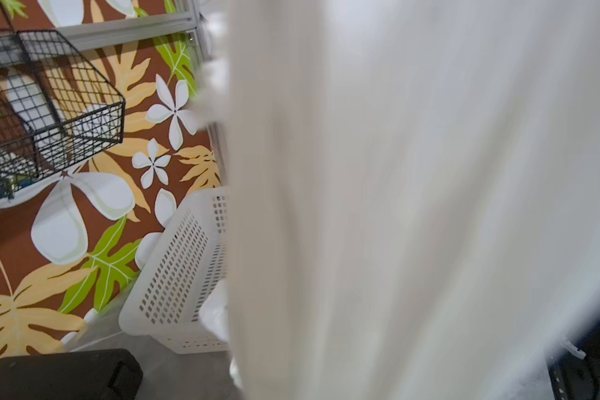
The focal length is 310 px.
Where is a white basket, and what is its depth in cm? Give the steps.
Location: (182, 271)
Opposite edges: (172, 216), (173, 351)
Size in the image = √((173 − 172)² + (351 − 216)²) = 135 px
True size ≈ 23.4 cm
Depth = focal length × true size / size in the image = 310 × 23.4 / 135 = 53.7 cm
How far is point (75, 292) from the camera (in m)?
0.543
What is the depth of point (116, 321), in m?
0.538
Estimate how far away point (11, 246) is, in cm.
44.9
